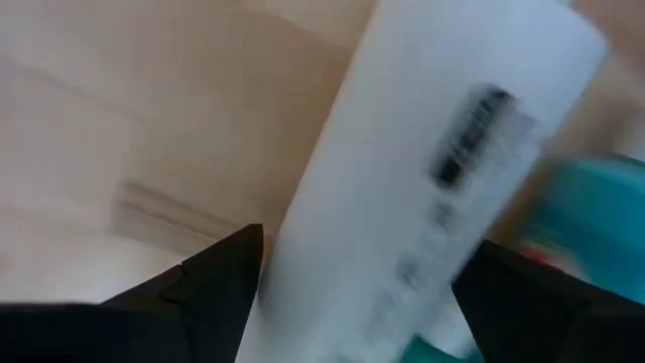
Operator: Operator check: the white paint bottle near (433, 182) left or right of TCP?
(A) left
(B) right
Robot: (B) right
Operator: Lateral offset direction of the teal bottle near (584, 218) relative to the TCP: left or right?
(A) right
(B) left
Robot: (A) right
Operator: i need the depth for the teal bottle near (584, 218)
Use inches.
Robot: 4 inches
